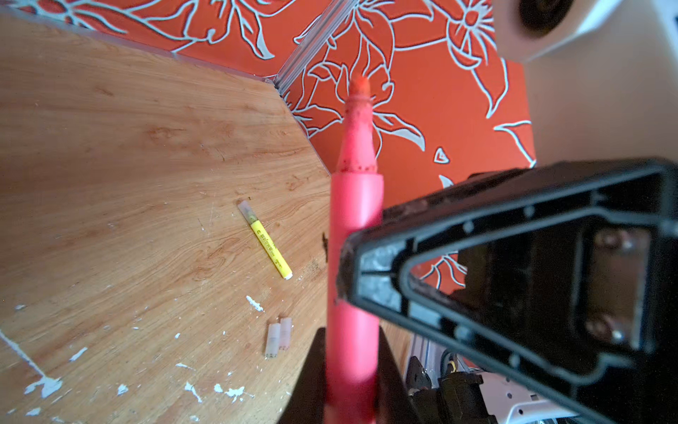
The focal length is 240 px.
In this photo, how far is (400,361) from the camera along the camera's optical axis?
0.491 meters

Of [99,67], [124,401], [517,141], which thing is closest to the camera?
[124,401]

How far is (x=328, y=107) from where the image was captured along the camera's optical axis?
0.699 m

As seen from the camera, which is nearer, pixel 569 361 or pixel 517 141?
pixel 569 361

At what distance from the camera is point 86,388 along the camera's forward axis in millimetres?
186

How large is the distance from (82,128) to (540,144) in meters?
0.418

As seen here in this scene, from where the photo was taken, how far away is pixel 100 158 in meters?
0.267

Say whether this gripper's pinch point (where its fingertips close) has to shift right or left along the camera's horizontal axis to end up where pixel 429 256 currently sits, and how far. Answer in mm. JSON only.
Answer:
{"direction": "right", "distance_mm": 22}

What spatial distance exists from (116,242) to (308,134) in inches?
22.46

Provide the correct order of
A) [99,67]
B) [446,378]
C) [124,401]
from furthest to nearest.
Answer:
[446,378], [99,67], [124,401]

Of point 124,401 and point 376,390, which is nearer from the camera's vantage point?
point 376,390

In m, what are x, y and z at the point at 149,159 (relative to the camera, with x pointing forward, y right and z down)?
(0.307, -0.253, -0.054)

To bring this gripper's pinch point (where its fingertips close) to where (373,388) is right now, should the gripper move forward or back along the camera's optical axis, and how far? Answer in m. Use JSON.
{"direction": "back", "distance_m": 0.024}

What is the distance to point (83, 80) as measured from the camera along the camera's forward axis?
0.962ft

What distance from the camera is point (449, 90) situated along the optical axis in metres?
0.568

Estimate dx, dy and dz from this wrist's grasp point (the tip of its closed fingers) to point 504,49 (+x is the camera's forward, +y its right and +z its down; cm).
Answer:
(0.4, 6.7, -11.0)

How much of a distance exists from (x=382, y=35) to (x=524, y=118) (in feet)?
1.241

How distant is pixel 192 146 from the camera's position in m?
0.366

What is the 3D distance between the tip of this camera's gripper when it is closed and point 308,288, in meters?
0.323

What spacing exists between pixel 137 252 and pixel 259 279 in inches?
5.64

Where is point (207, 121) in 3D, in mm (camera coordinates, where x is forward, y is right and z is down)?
(415, -240, -135)

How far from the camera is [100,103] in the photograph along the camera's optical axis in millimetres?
296

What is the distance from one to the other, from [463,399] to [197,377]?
376 mm

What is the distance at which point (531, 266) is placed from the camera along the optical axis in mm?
73

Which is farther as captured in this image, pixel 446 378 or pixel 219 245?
pixel 446 378

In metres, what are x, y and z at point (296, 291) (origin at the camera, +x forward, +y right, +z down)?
(0.381, -0.077, 0.131)

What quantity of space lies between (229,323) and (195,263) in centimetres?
7.9
